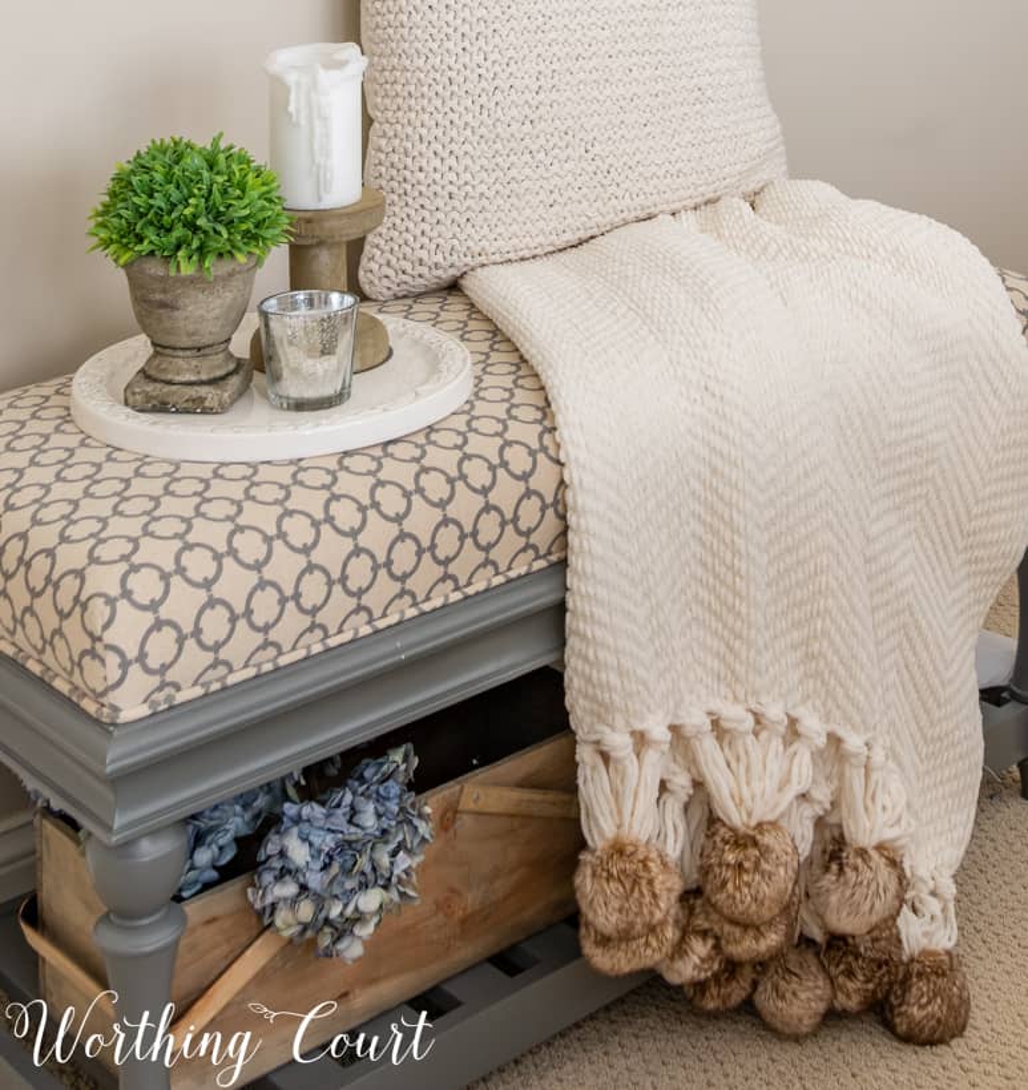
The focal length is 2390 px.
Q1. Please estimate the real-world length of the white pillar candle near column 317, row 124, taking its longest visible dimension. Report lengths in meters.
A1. Around 0.124 meters long.

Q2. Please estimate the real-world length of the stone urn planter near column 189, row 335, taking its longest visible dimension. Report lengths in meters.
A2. Around 0.102 meters long.

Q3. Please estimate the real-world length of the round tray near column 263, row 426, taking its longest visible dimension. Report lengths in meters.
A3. Around 0.293 meters long.

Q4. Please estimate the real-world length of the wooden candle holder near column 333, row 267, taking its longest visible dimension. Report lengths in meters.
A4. Around 0.128 meters long.

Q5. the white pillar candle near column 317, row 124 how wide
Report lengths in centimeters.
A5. 6.8 centimeters wide.

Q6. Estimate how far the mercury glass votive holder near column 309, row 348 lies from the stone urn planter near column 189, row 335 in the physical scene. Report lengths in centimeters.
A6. Straight line: 8.9 centimeters.

